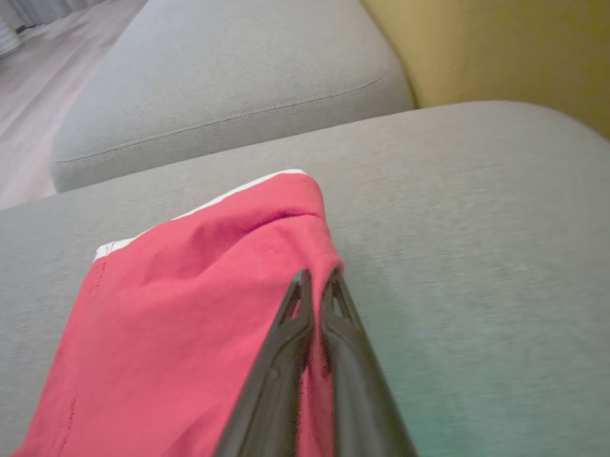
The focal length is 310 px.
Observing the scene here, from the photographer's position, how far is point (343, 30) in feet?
1.650

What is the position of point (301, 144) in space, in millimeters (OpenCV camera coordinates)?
(-3, -78, 301)

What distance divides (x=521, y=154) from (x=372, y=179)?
11.8cm

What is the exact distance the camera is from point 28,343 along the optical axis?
194mm

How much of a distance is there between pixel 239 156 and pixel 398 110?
0.259 meters

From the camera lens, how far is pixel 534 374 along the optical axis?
0.138m

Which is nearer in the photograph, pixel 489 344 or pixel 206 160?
pixel 489 344

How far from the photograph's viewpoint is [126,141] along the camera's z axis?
447 mm

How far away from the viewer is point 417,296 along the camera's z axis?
0.172m

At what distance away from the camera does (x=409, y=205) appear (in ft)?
0.710

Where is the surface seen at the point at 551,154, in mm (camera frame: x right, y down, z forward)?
(192, -58, 239)

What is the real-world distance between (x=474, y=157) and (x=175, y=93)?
0.406 metres

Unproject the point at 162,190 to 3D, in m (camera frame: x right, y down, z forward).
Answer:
(-0.125, -0.033, 0.282)

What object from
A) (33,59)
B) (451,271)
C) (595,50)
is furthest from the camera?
(33,59)

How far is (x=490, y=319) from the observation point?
0.157 m

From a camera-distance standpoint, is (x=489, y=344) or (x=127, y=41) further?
(x=127, y=41)

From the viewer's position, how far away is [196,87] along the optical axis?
18.07 inches

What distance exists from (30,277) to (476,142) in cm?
36.6

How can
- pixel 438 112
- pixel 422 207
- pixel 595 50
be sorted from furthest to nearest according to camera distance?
pixel 595 50 → pixel 438 112 → pixel 422 207

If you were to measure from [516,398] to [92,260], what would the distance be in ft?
0.920

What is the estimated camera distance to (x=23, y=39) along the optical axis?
2.653 metres

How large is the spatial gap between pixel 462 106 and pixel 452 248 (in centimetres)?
19.8

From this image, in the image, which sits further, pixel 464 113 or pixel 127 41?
pixel 127 41
